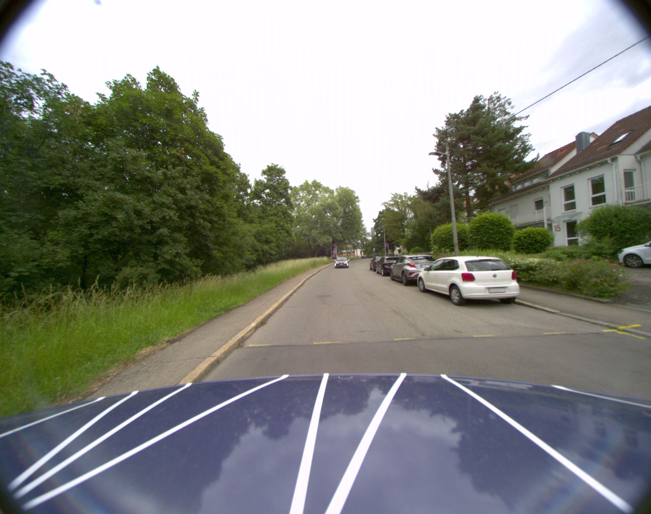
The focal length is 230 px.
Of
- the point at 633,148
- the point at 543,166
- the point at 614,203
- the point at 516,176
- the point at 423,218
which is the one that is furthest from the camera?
the point at 423,218

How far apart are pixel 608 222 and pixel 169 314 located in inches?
747

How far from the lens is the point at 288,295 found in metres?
9.92

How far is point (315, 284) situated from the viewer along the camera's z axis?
14.2 m

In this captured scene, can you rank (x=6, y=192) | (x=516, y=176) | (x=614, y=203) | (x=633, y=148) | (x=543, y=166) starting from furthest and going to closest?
(x=516, y=176) → (x=543, y=166) → (x=633, y=148) → (x=614, y=203) → (x=6, y=192)

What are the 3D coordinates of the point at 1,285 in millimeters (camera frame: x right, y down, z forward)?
(-7379, 582, 5179)

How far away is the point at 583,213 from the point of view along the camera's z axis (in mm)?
13960

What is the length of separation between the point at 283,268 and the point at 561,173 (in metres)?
23.7

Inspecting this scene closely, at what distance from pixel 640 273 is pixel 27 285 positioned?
1554 centimetres

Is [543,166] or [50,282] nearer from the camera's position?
[50,282]

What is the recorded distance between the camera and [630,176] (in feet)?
50.3

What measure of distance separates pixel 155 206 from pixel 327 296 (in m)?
7.20

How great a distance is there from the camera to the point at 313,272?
900 inches

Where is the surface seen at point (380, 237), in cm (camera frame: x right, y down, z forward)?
(1882, -759, 7959)

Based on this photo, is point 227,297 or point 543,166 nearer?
point 227,297

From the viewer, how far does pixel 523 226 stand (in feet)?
46.9

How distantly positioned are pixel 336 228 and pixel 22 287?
46.7 m

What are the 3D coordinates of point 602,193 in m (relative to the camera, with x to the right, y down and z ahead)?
(14.13, -3.36, 11.70)

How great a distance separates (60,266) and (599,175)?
33.1 m

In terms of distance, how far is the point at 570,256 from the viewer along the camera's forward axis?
22.3 feet

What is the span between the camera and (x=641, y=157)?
14.7 m

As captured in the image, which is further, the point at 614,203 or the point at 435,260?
the point at 614,203

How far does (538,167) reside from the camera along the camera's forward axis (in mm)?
21488
